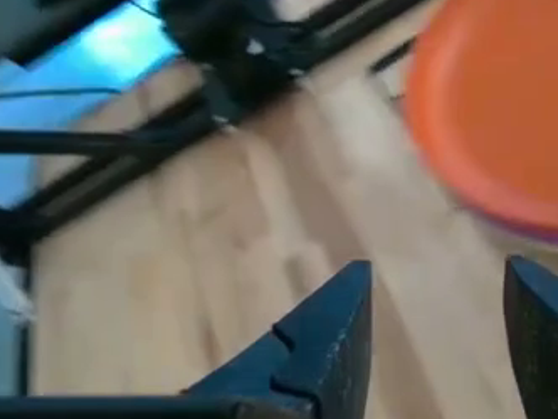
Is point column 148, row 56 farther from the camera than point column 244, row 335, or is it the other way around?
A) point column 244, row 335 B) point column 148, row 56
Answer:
B
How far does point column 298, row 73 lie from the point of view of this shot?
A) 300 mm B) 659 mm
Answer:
B
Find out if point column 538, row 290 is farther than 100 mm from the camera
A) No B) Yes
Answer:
A
